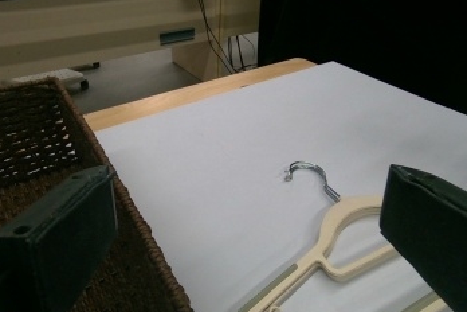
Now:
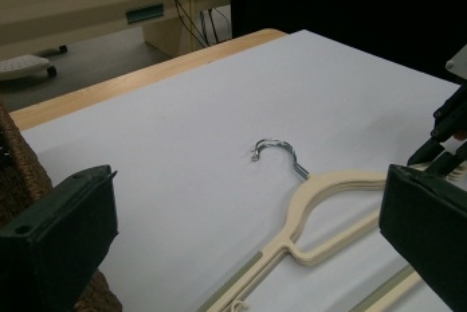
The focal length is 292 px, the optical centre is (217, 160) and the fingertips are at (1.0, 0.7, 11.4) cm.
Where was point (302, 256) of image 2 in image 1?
[334, 271]
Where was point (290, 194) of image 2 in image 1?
[321, 214]
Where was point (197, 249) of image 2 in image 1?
[236, 257]
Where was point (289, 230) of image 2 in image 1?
[322, 247]
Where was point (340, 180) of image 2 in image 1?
[369, 205]
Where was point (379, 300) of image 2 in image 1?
out of view
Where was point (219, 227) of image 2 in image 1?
[255, 239]
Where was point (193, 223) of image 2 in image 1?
[232, 234]
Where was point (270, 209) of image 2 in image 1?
[303, 226]
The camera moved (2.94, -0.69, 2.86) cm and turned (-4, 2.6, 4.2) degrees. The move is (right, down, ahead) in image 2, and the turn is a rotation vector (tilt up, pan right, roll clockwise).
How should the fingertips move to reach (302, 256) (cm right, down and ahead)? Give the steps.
Match in image 1: (334, 271)
Lens distortion: small
With the camera's turn undone = (334, 271) rotated by (4, -2.6, -4.2) degrees = (323, 239)
Shift in x = 323 - 302 = 21 px
Pixels from centre = 323 - 217 = 106 px
Depth = (focal length * move right - pixels from centre * move ahead) / shift = (292 * 2.94 - 106 * 2.86) / 21 = (858.48 - 303.16) / 21 = 555.32 / 21 = 26.4 cm
Right of the camera = (x - centre x) * depth / focal length = (302 - 217) * 26.4 / 292 = 7.7 cm
Down from the camera = (y - centre y) * depth / focal length = (256 - 160) * 26.4 / 292 = 8.7 cm
From the fingertips = (right, down, depth) - fingertips = (7.7, 8.7, 26.4) - (1.0, 0.7, 11.4) = (6.7, 8.0, 15.0) cm
Would closing now pinch that exact spot? no
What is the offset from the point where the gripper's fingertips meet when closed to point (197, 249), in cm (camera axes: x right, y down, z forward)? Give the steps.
Match in image 1: (236, 257)
Lens distortion: small
With the camera's turn undone = (236, 257) rotated by (4, -2.6, -4.2) degrees = (229, 234)
Shift in x = 229 - 197 = 32 px
Pixels from centre = 229 - 217 = 12 px
Depth = (focal length * move right - pixels from centre * move ahead) / shift = (292 * 2.94 - 12 * 2.86) / 32 = (858.48 - 34.32) / 32 = 824.16 / 32 = 25.8 cm
Right of the camera = (x - centre x) * depth / focal length = (197 - 217) * 25.8 / 292 = -1.8 cm
Down from the camera = (y - centre y) * depth / focal length = (249 - 160) * 25.8 / 292 = 7.9 cm
From the fingertips = (right, down, depth) - fingertips = (-1.8, 7.9, 25.8) - (1.0, 0.7, 11.4) = (-2.8, 7.2, 14.4) cm
Would closing now pinch that exact spot? no
